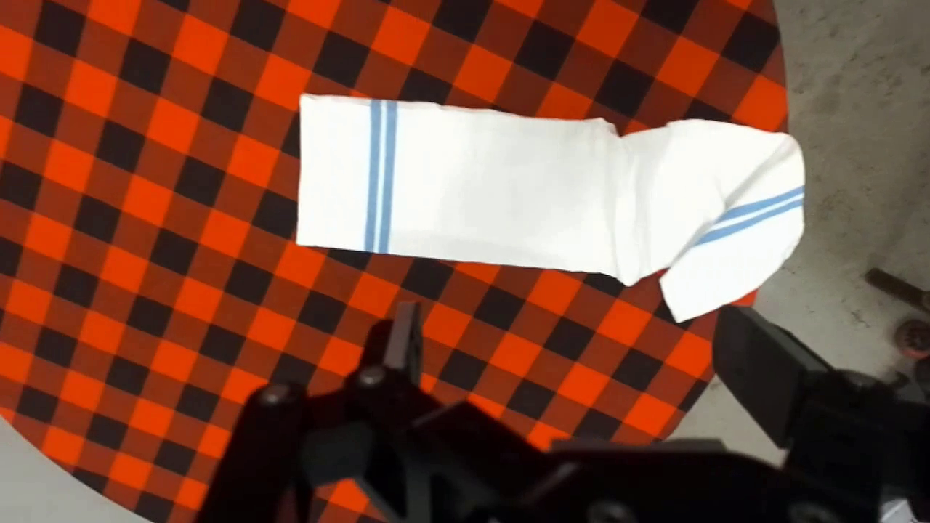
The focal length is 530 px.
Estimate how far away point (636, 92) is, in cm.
48.3
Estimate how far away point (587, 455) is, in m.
0.096
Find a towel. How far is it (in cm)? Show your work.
Position in the image: (444, 182)
Edges: (298, 194), (803, 227)
Apparent size = √((803 - 298)² + (227 - 194)²) = 506 px
Actual size ≈ 47.0 cm
Distance = focal length × actual size / apparent size = 530 × 47.0 / 506 = 49.2 cm
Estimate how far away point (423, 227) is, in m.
0.522
